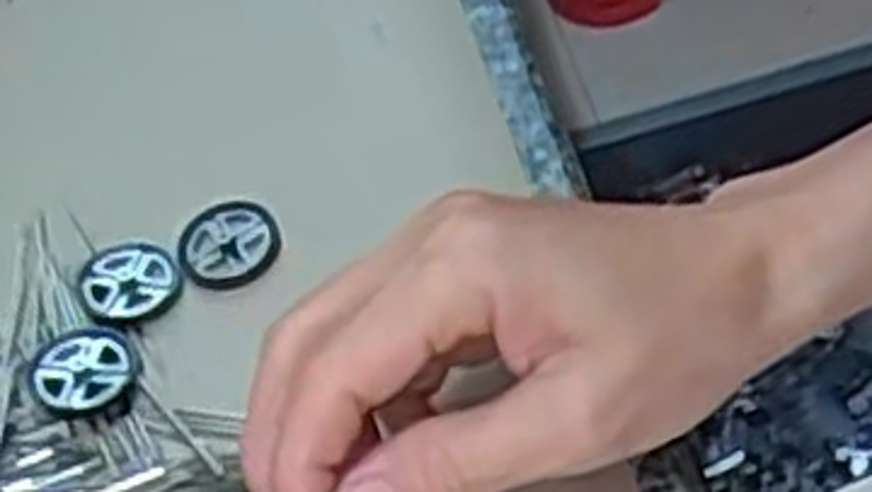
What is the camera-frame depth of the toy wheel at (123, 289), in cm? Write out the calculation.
Edge pixels: (76, 283), (183, 283)
True size across the line of sight ≈ 2.9 cm
Size in pixels = 183 - 76 = 107 px
Focal length ≈ 1590 px
Distance = focal length × true size / size in pixels = 1590 × 2.9 / 107 = 43.1 cm
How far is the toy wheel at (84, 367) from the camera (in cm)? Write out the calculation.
Edge pixels: (27, 371), (141, 371)
True size across the line of sight ≈ 3.0 cm
Size in pixels = 141 - 27 = 114 px
Distance = focal length × true size / size in pixels = 1590 × 3.0 / 114 = 41.8 cm
